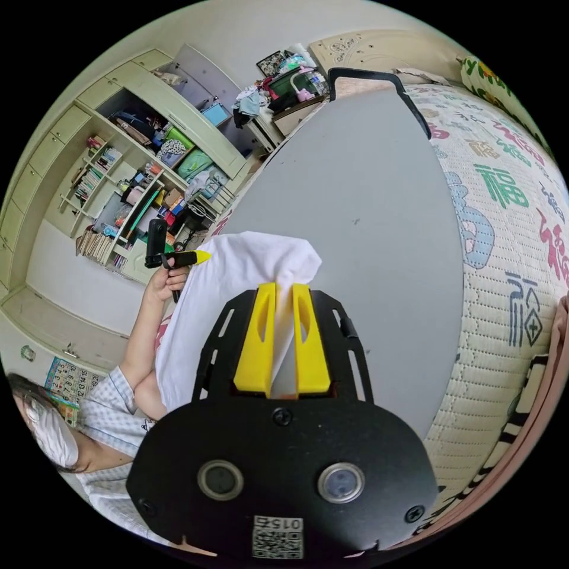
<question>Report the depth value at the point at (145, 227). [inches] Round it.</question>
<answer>roughly 75 inches</answer>
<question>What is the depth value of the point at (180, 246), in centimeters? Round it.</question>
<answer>roughly 269 centimeters</answer>
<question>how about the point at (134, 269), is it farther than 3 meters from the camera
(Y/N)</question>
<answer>N</answer>
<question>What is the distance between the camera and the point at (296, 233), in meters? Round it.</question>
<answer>roughly 0.27 meters</answer>
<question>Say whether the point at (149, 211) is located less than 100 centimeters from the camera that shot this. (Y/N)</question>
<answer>N</answer>
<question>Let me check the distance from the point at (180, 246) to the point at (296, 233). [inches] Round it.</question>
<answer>roughly 124 inches</answer>
